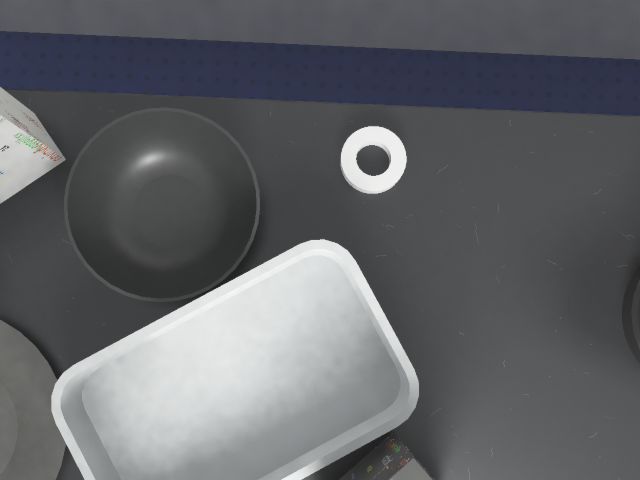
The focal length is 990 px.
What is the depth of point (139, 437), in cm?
89.0
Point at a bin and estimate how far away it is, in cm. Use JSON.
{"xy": [243, 379], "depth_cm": 89.6}
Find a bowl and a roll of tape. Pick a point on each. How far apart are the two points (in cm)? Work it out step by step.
Bowl: at (161, 204), depth ≈ 90.7 cm
Roll of tape: at (381, 141), depth ≈ 90.0 cm
Difference across the image ≈ 21.0 cm
Depth difference = 90.7 − 90.0 = 0.7 cm
Total distance = √(difference across the image² + depth difference²) = √(21.0² + 0.7²) = 21.0 cm
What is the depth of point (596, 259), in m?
0.913
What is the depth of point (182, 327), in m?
0.899
